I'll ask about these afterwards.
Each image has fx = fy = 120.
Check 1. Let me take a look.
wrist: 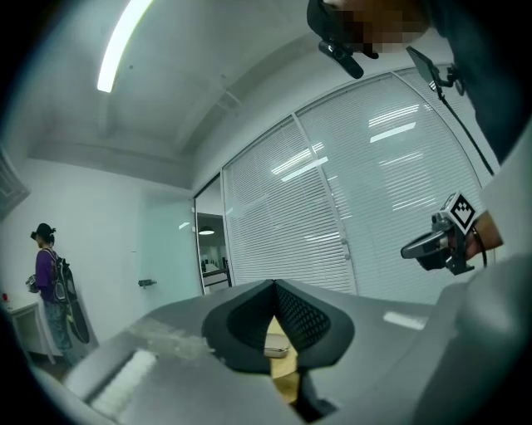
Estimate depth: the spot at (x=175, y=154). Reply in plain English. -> It's roughly 200.7 cm from the lens.
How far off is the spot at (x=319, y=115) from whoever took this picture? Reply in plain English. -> Estimated at 86.1 cm.
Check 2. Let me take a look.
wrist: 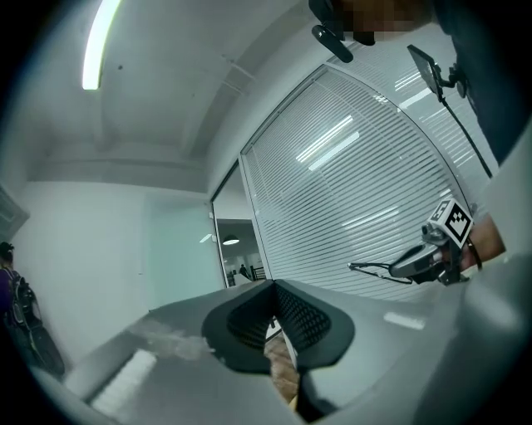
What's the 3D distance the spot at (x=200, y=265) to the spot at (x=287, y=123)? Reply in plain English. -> Around 163.0 cm.
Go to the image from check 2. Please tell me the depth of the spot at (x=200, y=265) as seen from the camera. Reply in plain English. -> Looks like 128.7 cm.
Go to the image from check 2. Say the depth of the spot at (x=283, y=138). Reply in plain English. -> That's 81.3 cm.
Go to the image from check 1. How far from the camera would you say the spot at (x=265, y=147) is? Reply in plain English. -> I'd say 118.3 cm.
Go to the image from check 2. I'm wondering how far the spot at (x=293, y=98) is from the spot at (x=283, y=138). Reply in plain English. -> Around 34.8 cm.
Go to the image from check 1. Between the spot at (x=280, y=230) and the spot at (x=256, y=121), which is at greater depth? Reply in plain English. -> It would be the spot at (x=256, y=121).
